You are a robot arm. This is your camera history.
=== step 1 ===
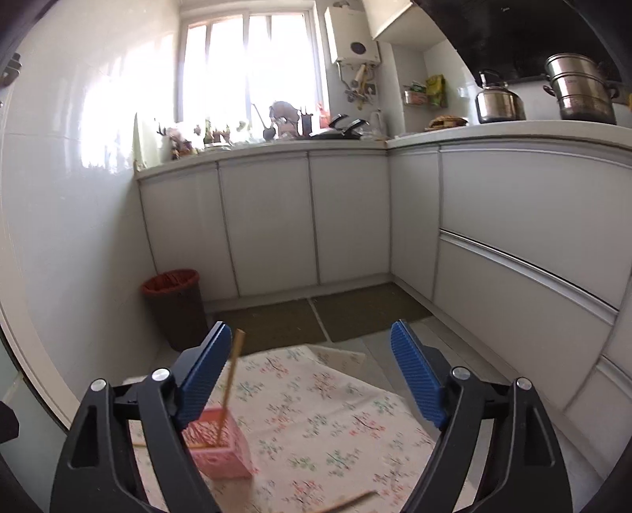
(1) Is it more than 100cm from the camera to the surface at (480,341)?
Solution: No.
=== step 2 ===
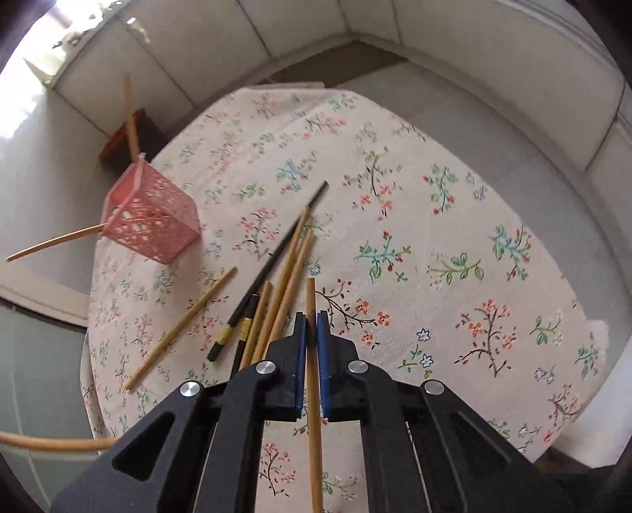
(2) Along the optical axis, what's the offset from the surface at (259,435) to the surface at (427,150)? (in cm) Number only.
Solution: 15.0
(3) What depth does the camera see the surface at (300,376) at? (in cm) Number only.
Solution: 7.4
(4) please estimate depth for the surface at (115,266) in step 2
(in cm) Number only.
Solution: 32.6
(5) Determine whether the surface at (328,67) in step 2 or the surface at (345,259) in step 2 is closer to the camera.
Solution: surface at (345,259) in step 2
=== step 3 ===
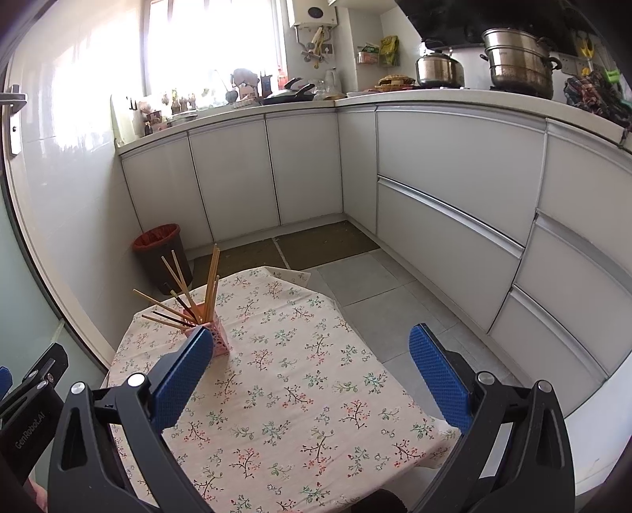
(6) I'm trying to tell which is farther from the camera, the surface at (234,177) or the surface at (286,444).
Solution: surface at (234,177)
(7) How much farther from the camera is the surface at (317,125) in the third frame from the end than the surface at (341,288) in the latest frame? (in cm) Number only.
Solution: 46.1
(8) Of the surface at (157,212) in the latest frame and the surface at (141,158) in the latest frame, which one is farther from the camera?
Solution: surface at (157,212) in the latest frame
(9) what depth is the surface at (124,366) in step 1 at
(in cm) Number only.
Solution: 59.7
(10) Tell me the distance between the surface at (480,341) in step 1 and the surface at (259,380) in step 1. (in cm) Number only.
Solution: 77.6
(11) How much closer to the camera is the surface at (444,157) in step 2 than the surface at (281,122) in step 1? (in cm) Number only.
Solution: 120.8
